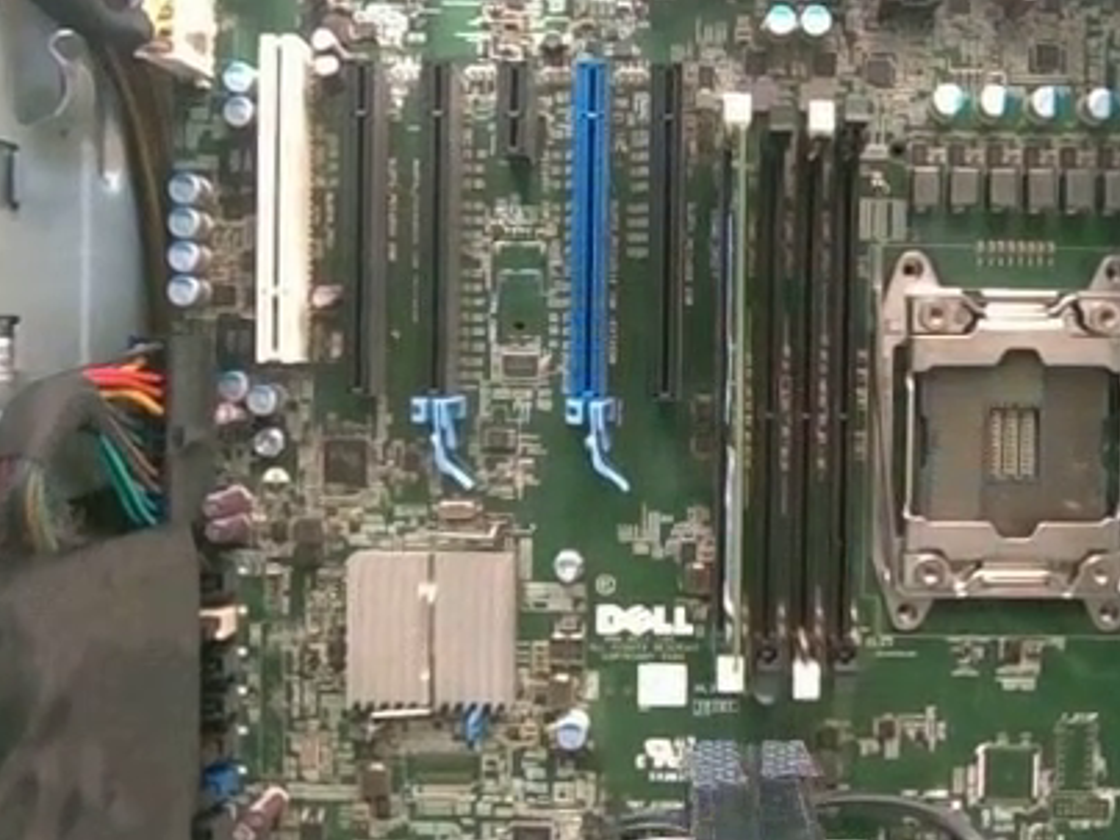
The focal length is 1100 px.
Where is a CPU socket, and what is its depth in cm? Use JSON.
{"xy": [1010, 386], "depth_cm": 29.9}
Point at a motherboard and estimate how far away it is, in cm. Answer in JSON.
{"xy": [763, 322], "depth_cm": 30.0}
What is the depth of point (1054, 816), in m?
0.305
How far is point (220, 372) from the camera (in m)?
0.297
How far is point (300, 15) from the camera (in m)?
0.299
